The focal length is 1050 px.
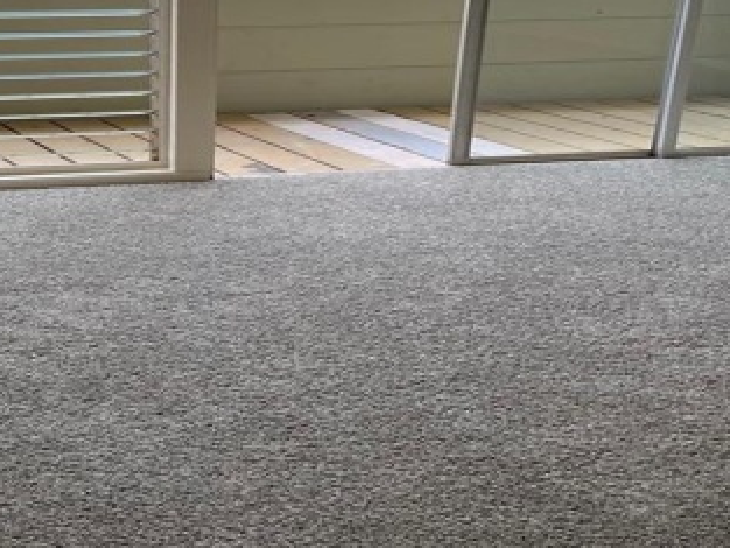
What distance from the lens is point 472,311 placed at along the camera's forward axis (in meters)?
2.93

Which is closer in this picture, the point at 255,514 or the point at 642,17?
the point at 255,514

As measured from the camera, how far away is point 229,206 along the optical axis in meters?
3.61

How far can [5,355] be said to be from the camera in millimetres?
2475

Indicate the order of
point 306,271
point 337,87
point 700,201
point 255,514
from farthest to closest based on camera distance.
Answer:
point 337,87
point 700,201
point 306,271
point 255,514

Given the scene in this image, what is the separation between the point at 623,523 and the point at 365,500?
476mm

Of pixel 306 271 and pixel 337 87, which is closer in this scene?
pixel 306 271

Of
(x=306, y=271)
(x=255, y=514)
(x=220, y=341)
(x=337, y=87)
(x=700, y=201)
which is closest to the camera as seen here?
(x=255, y=514)

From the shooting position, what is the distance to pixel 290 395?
2419 millimetres

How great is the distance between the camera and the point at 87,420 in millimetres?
2238

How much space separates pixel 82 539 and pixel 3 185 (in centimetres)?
209

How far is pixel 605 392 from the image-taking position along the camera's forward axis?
255 centimetres

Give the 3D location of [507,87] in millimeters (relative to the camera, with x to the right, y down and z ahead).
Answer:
(567, -769, 4326)

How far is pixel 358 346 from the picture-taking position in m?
2.68

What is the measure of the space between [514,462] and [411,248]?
1.21 meters

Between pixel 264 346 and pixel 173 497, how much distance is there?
680mm

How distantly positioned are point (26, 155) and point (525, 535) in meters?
2.78

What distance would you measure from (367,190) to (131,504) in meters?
2.09

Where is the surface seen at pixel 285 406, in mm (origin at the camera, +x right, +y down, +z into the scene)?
(-184, 291, 2369)

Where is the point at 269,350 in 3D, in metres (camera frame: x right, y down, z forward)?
(-0.24, 0.19, 2.62)

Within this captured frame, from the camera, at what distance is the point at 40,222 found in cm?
334

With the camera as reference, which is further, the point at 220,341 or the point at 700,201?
the point at 700,201

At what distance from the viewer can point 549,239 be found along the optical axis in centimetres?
352
